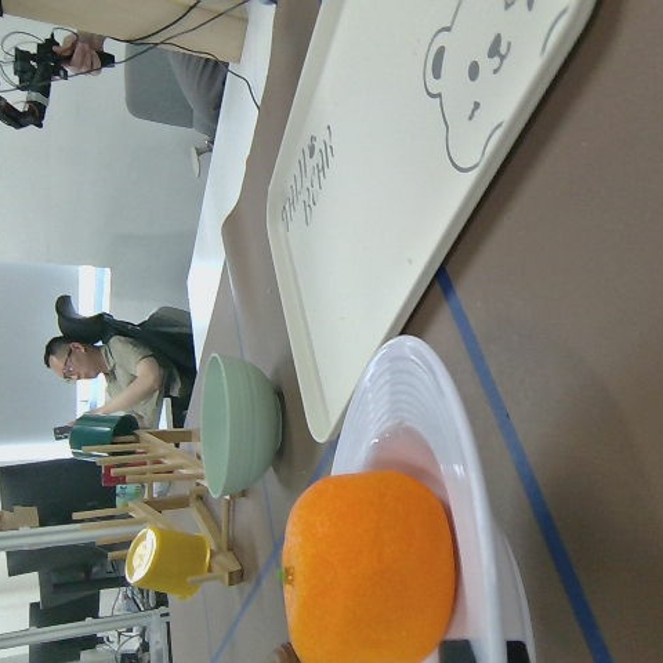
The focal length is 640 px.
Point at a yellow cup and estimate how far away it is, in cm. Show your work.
Position in the image: (165, 558)
Opposite edges: (128, 550), (206, 570)
Size in pixels = √((206 − 128)² + (570 − 550)²) = 81 px
Real size ≈ 9.4 cm
Distance from the camera = focal length × real size ÷ size in pixels = 640 × 9.4 ÷ 81 = 74.3 cm
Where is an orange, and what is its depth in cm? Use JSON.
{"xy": [369, 546], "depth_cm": 18.6}
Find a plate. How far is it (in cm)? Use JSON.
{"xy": [406, 424], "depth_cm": 23.1}
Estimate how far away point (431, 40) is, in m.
0.352
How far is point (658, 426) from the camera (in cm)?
21.3
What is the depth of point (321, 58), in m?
0.498
